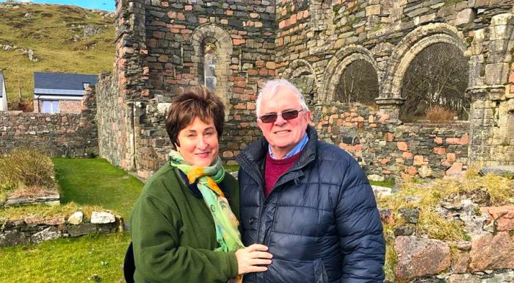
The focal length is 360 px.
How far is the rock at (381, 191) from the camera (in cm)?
640.4
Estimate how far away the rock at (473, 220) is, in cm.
345.3
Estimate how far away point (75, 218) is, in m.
5.941
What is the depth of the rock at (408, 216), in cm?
345.5
